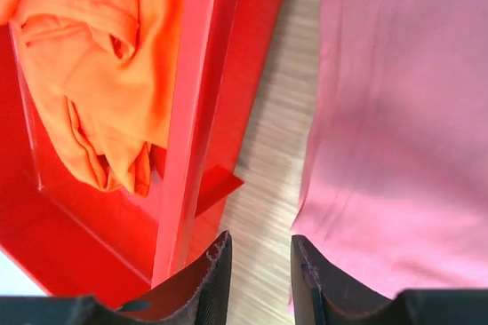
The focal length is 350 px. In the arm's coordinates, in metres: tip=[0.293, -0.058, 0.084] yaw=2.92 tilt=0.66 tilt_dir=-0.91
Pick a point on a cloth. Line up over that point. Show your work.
Cloth: pixel (427, 193)
Spot straight below the gripper: (329, 180)
Offset right in the picture ≈ 0.054 m
Offset up in the picture ≈ 0.007 m (measured parallel to the ground, though from here the point appears below the landing spot)
Picture right, in the arm's axes = (cos(yaw), sin(yaw)) = (cos(2.92), sin(2.92)) = (-0.976, 0.220)
Picture up, in the arm's axes = (-sin(yaw), cos(yaw)) = (-0.220, -0.976)
Move = offset right * picture right + offset up * picture up = 0.054 * (-0.976, 0.220) + 0.007 * (-0.220, -0.976) = (-0.054, 0.005) m
New position = tip + move = (0.293, -0.058) + (-0.054, 0.005) = (0.239, -0.053) m
Length of the move = sqrt((-0.054)^2 + 0.005^2) = 0.054 m
Lined up already (within 0.02 m)? 0.054 >= 0.02, so no
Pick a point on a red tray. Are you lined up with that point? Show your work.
Red tray: pixel (81, 240)
Spot straight below the gripper: (329, 180)
Offset right in the picture ≈ -0.288 m
Offset up in the picture ≈ -0.138 m
Picture right, in the arm's axes = (cos(yaw), sin(yaw)) = (cos(2.92), sin(2.92)) = (-0.976, 0.220)
Picture up, in the arm's axes = (-sin(yaw), cos(yaw)) = (-0.220, -0.976)
Move = offset right * picture right + offset up * picture up = -0.288 * (-0.976, 0.220) + (-0.138) * (-0.220, -0.976) = (0.311, 0.071) m
New position = tip + move = (0.293, -0.058) + (0.311, 0.071) = (0.604, 0.013) m
Length of the move = sqrt(0.311^2 + 0.071^2) = 0.319 m
Lined up (within 0.02 m)? 0.319 >= 0.02, so no
